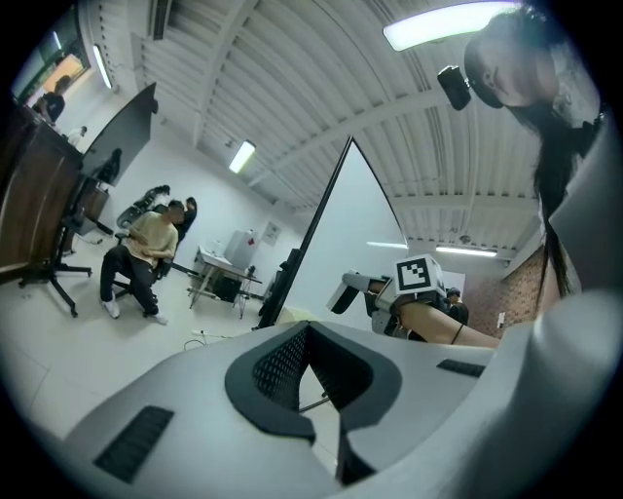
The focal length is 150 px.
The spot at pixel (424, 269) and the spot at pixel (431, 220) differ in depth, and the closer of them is the spot at pixel (424, 269).
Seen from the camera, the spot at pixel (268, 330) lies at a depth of 3.4 inches.
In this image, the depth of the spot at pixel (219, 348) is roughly 2.4 inches.
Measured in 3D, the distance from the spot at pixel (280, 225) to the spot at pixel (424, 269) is 166.0 inches.
